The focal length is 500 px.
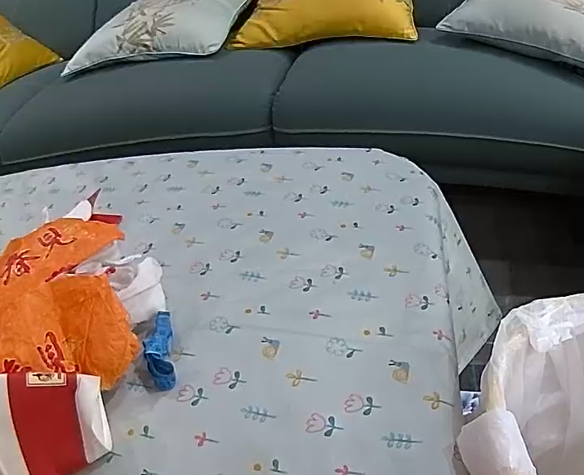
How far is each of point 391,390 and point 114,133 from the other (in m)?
0.91

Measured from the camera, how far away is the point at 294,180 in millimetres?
563

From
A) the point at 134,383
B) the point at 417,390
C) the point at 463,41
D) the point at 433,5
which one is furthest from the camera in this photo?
the point at 433,5

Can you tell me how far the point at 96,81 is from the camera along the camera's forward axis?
1.11m

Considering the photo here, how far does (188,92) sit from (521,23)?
709 mm

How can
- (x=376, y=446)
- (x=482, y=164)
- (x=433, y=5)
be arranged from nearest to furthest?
(x=376, y=446) → (x=482, y=164) → (x=433, y=5)

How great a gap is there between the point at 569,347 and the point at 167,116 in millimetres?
892

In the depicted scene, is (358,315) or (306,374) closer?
(306,374)

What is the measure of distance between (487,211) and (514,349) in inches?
39.27

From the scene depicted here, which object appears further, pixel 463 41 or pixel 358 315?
pixel 463 41

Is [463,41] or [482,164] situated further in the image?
[463,41]

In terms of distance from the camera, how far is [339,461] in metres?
0.29

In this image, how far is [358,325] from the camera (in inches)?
14.90

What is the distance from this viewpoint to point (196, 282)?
1.444 ft

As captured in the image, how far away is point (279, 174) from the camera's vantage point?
577mm

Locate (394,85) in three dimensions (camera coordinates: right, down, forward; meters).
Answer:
(0.181, -0.303, 0.956)

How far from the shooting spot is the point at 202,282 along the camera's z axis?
1.436ft

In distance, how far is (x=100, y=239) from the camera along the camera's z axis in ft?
1.27

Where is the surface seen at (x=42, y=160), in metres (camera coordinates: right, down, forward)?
(-0.589, -0.208, 1.079)

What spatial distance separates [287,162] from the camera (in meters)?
0.60

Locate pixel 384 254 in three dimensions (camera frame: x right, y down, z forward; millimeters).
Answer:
(81, 15, 444)

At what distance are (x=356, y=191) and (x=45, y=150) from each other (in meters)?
0.86

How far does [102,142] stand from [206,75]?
10.08 inches
